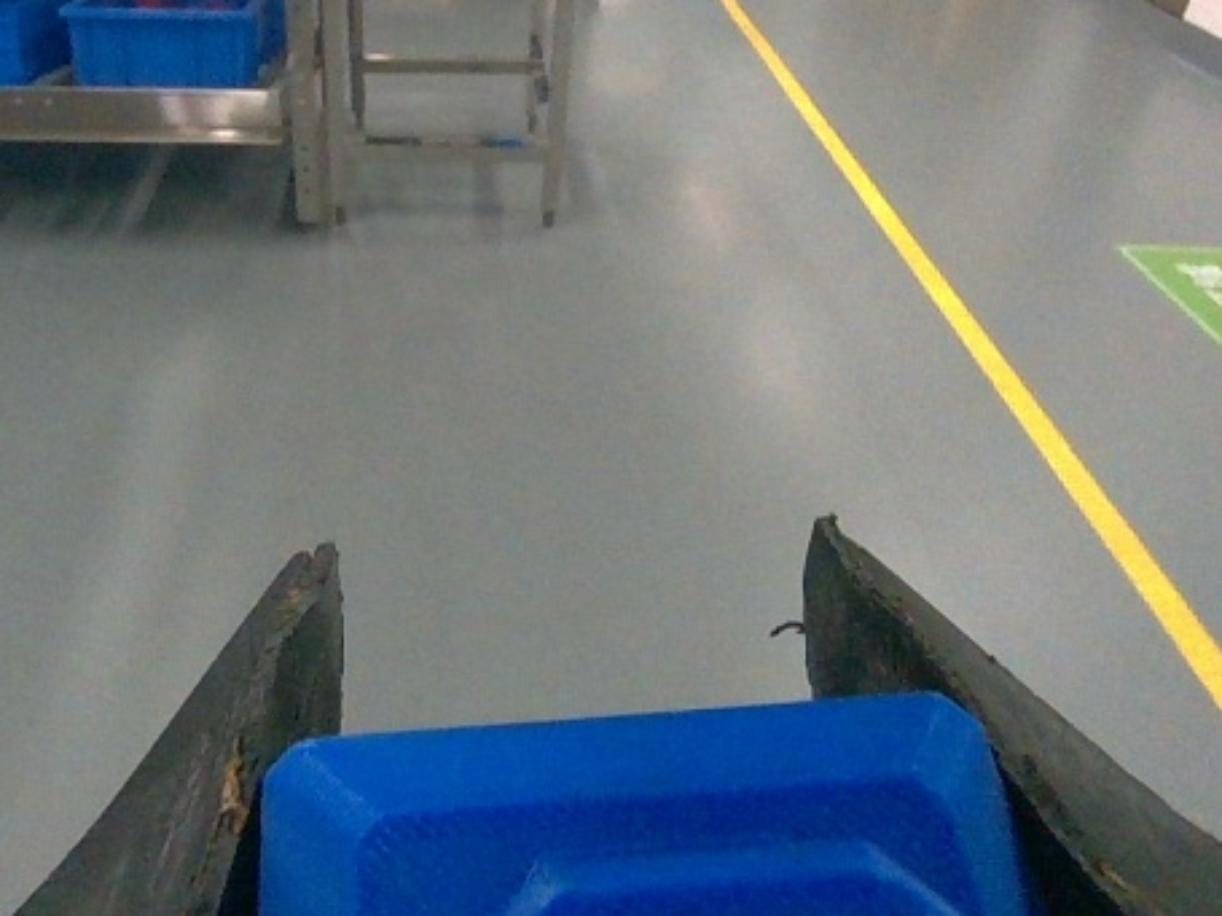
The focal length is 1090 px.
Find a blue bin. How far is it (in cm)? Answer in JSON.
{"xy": [828, 834], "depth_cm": 6.6}
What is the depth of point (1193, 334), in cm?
211.9
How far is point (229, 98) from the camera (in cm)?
207.6
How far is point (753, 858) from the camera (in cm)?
6.1
